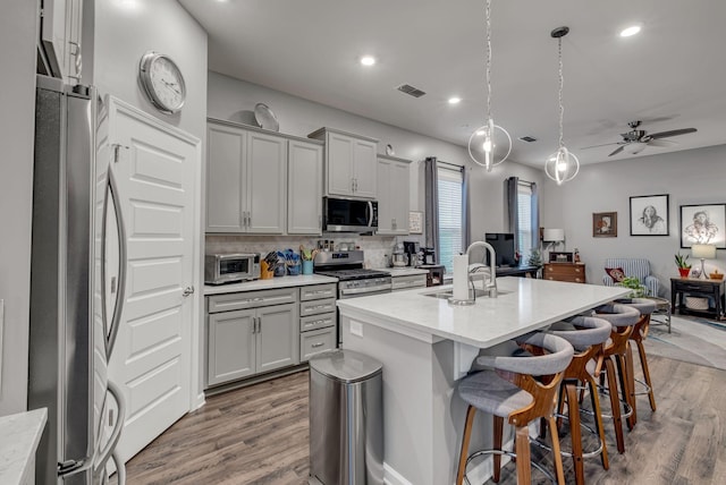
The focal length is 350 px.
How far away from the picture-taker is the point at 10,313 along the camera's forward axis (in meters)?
0.78

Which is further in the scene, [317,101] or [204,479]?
[317,101]

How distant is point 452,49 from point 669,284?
6823 millimetres

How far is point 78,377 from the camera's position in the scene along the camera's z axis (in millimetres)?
894

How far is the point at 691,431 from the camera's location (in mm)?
2486

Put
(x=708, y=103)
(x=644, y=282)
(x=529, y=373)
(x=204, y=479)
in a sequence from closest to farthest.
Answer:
(x=529, y=373), (x=204, y=479), (x=708, y=103), (x=644, y=282)

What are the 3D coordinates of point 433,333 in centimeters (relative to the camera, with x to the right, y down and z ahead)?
(33, 43, 162)

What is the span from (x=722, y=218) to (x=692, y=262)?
0.90 metres

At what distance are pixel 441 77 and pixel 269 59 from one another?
181cm

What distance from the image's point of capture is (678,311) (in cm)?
648

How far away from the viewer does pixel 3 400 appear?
752 mm

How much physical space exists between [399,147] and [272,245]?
2679mm

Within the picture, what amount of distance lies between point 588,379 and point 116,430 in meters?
2.23

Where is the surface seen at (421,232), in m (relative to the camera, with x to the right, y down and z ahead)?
(0.97, -0.16, 5.72)

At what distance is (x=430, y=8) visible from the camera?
2645mm

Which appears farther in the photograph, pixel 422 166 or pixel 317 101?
pixel 422 166

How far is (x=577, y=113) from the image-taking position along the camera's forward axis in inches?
189

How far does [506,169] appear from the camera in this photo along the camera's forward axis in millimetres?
7574

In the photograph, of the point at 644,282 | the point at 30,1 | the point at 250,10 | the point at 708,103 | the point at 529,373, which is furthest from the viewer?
the point at 644,282

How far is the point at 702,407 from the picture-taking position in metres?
2.85

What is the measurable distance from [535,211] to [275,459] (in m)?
7.91

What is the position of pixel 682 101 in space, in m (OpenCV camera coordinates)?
(3.98, -1.76, 4.31)

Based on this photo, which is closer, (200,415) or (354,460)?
(354,460)
